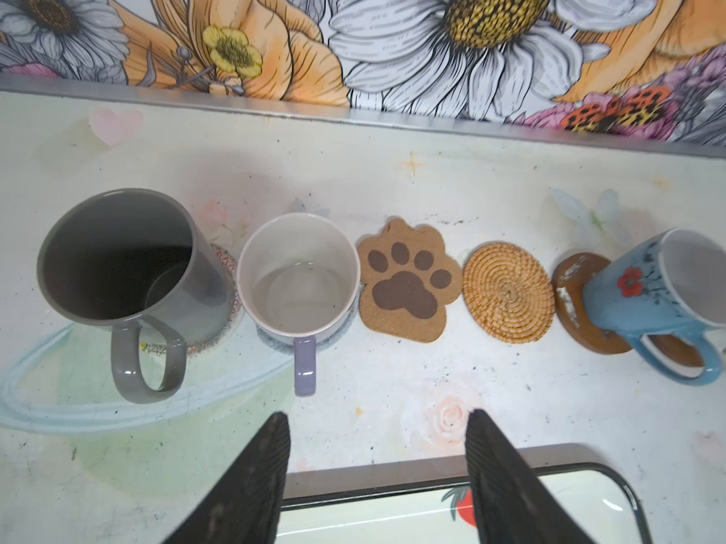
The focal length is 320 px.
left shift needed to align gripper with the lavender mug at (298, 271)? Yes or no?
yes
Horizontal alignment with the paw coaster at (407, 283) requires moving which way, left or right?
right
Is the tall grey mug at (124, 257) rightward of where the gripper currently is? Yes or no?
no
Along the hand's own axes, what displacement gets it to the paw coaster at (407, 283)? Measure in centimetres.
right by 3.2 cm, down by 9.1 cm, forward by 22.2 cm
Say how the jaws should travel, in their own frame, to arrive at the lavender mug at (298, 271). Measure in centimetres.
left by 7.6 cm, down by 7.0 cm, forward by 21.0 cm
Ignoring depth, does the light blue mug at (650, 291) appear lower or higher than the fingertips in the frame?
higher
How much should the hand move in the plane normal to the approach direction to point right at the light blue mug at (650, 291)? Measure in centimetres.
right by 23.0 cm, down by 6.1 cm
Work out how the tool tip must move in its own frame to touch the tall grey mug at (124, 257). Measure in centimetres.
left by 18.4 cm, down by 2.1 cm, forward by 14.7 cm
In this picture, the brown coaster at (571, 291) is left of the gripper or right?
right
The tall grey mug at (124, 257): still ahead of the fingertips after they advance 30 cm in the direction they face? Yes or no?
no
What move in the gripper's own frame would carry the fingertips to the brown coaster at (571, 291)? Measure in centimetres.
right by 22.0 cm, down by 11.2 cm, forward by 23.7 cm
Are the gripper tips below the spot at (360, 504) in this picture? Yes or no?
no
